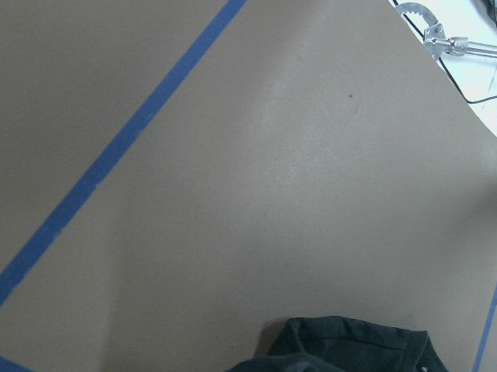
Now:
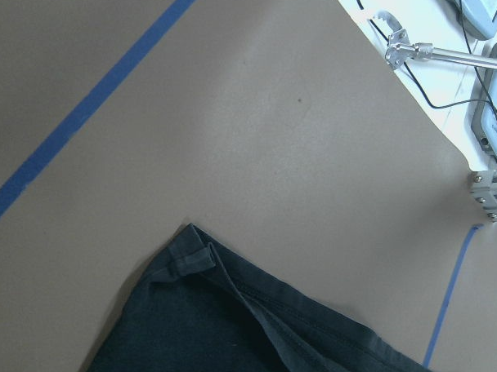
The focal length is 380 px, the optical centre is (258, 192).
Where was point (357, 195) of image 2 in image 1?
[408, 192]
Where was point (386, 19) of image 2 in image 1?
[422, 13]
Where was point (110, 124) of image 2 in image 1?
[174, 122]
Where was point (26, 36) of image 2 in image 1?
[93, 34]
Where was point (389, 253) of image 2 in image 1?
[440, 251]
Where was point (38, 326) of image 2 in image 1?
[111, 328]
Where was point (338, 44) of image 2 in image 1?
[385, 38]
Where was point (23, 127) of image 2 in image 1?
[92, 127]
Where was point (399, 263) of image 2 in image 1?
[449, 260]
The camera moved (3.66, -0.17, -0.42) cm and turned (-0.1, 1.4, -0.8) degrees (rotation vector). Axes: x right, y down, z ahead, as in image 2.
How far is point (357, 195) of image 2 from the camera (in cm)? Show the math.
In image 1: (408, 192)
Lens distortion: small
Corrected for the turn = (408, 192) rotated by (0.1, -1.4, 0.8) degrees = (397, 193)
Shift in x = 397 - 357 = 40 px
Pixels from centre = 397 - 258 = 139 px
Depth = (focal length · move right - pixels from centre · move ahead) / shift = (380 · 3.66 - 139 · (-0.42)) / 40 = (1390.8 - (-58.38)) / 40 = 1449.18 / 40 = 36.2 cm
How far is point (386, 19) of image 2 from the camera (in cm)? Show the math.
In image 1: (422, 13)
Lens distortion: small
Corrected for the turn = (422, 13) rotated by (0.1, -1.4, 0.8) degrees = (414, 16)
Shift in x = 414 - 386 = 28 px
Pixels from centre = 414 - 258 = 156 px
Depth = (focal length · move right - pixels from centre · move ahead) / shift = (380 · 3.66 - 156 · (-0.42)) / 28 = (1390.8 - (-65.52)) / 28 = 1456.32 / 28 = 52.0 cm
